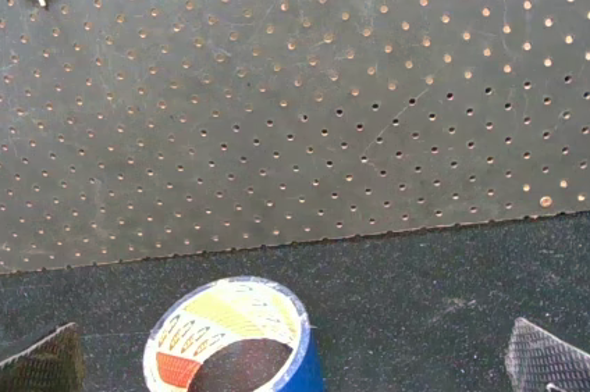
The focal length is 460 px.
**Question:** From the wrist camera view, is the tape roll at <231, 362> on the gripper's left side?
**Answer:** Yes

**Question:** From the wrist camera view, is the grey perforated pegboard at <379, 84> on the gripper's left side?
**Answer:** No

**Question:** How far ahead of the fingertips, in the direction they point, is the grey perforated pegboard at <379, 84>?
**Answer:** Around 23.7 cm

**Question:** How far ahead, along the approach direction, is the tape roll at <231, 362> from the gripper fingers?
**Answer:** Around 12.5 cm

